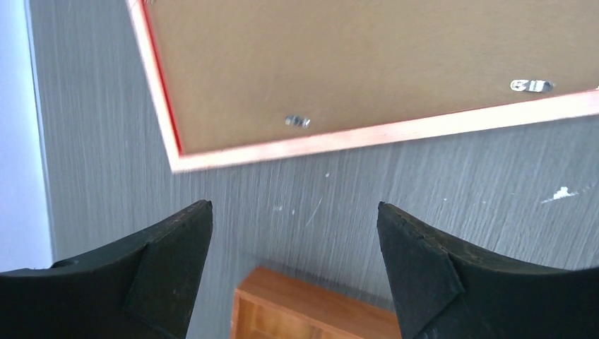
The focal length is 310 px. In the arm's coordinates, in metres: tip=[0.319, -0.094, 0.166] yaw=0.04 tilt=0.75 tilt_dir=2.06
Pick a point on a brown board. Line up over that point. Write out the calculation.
Brown board: pixel (354, 63)
Spot straight below the gripper: (356, 159)
Gap right in the image: about -0.004 m
Gap up in the image: about 0.084 m
Image right, in the arm's axes = (cos(yaw), sin(yaw)) = (cos(0.04), sin(0.04)) = (0.999, 0.040)
Image up, in the arm's axes = (-sin(yaw), cos(yaw)) = (-0.040, 0.999)
Move = gap right * image right + gap up * image up = -0.004 * (0.999, 0.040) + 0.084 * (-0.040, 0.999) = (-0.007, 0.084) m
New position = tip + move = (0.319, -0.094) + (-0.007, 0.084) = (0.312, -0.010) m
Distance to move = sqrt((-0.007)^2 + 0.084^2) = 0.084 m
Lined up before moving (within 0.02 m)? 0.084 >= 0.02, so no
